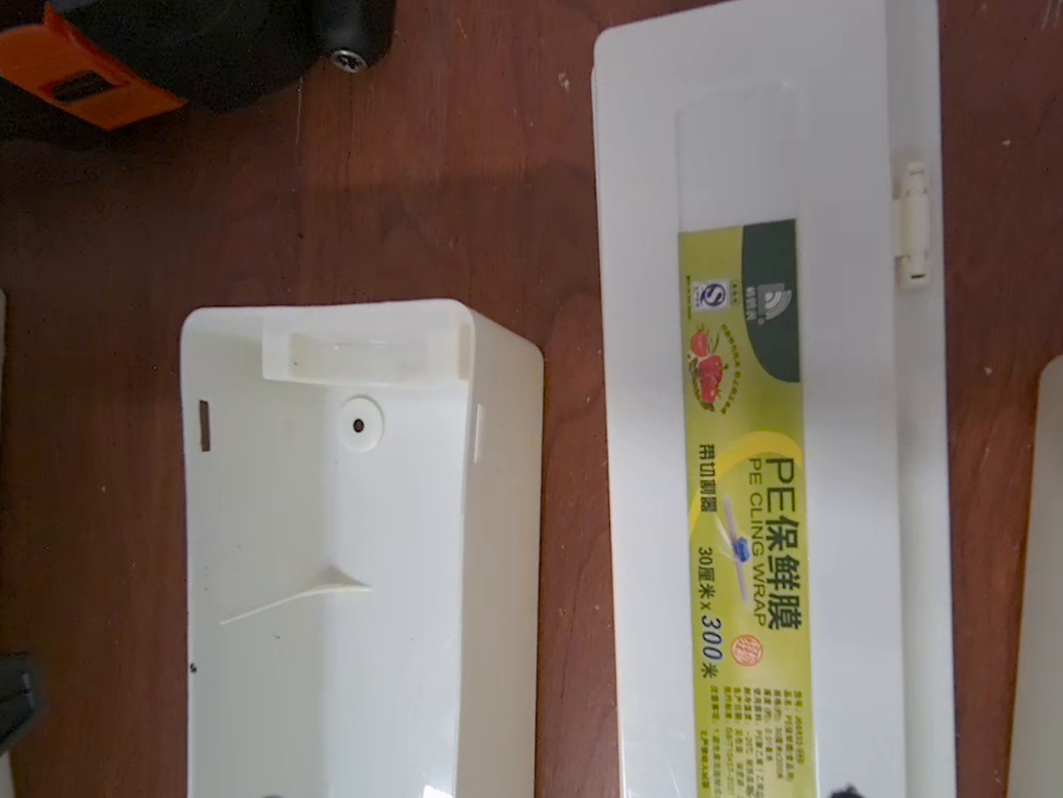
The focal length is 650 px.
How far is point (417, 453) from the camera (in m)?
0.232
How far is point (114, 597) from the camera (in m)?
0.272
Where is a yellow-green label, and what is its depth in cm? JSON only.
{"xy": [739, 297], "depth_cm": 17.2}
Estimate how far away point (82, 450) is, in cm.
27.4
